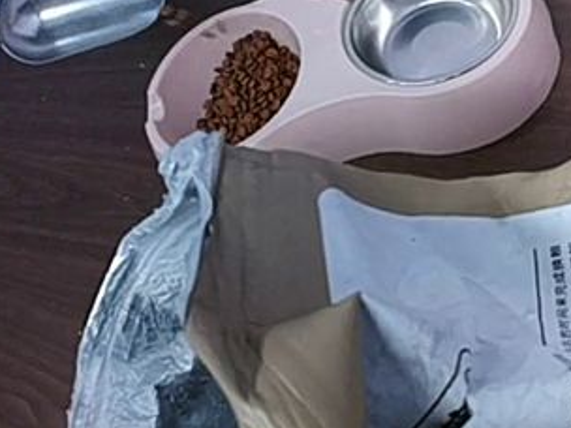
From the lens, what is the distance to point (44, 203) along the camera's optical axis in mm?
557

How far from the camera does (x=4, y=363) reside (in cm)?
50.0

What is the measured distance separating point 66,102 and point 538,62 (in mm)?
444

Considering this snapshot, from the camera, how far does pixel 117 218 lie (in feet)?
1.664

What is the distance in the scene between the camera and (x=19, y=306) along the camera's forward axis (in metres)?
0.518

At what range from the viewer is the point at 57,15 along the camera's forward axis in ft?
1.166

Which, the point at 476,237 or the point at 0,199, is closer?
the point at 476,237

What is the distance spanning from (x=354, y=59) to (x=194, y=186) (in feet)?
0.929

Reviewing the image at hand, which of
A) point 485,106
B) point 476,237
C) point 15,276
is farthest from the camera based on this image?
point 15,276

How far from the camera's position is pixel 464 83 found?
14.14 inches

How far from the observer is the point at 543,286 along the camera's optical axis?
15.6 cm

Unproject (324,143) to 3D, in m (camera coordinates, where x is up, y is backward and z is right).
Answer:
(0.046, -0.418, 0.025)

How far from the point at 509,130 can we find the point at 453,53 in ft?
0.232

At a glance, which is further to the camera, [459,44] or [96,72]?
[96,72]

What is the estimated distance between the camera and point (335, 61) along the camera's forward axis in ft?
1.338

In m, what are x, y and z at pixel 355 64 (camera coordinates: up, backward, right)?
(0.096, -0.402, 0.045)

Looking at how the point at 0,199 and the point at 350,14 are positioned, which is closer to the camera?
the point at 350,14

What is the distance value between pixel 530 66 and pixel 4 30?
32.2cm

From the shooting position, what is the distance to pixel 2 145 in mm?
629

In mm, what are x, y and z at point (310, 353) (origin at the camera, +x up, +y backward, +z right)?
(-23, -105, 4)

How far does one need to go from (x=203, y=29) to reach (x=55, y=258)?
0.228 metres

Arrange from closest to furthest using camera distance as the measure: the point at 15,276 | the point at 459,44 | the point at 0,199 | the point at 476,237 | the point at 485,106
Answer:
1. the point at 476,237
2. the point at 485,106
3. the point at 459,44
4. the point at 15,276
5. the point at 0,199

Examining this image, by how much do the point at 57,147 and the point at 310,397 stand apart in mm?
542
